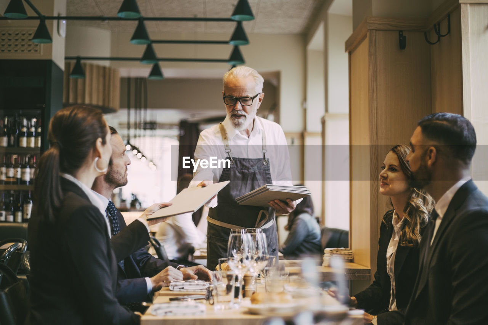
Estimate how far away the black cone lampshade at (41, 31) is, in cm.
467.2
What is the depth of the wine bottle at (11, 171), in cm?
534.4
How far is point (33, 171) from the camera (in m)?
5.398
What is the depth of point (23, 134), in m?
5.328
